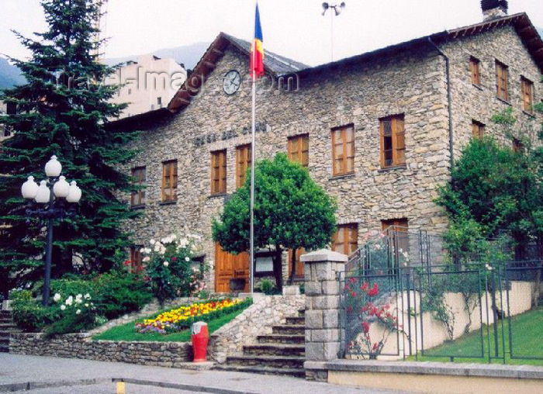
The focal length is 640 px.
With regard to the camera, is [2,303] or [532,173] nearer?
[532,173]

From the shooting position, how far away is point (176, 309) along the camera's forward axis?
16781 mm

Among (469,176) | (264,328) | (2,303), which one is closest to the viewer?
(264,328)

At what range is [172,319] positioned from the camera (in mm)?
15500

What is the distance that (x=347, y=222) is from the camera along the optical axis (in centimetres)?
1930

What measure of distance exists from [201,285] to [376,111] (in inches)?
290

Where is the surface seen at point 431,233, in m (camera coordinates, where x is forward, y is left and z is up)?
(17.38, -4.37, -1.01)

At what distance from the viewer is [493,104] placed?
805 inches

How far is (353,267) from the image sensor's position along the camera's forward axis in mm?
13680

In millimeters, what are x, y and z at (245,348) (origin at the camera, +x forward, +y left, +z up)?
(13594, 555, -3236)

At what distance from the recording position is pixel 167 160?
25.0 metres

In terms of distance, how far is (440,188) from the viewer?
17312mm

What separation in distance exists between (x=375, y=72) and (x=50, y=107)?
1168 cm

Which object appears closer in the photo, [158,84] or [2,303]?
[2,303]

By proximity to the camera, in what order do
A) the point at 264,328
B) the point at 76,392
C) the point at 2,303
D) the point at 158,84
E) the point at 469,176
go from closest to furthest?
the point at 76,392, the point at 264,328, the point at 469,176, the point at 2,303, the point at 158,84

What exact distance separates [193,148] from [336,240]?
734 centimetres

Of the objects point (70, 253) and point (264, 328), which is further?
point (70, 253)

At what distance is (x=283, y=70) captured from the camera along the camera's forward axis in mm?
22359

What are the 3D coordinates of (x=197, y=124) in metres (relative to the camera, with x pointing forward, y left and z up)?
(24.14, 2.81, 2.75)

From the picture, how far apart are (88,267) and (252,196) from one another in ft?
32.5

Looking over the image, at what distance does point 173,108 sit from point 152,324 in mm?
11336

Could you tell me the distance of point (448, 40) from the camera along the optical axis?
61.6 feet

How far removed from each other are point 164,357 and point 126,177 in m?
11.5
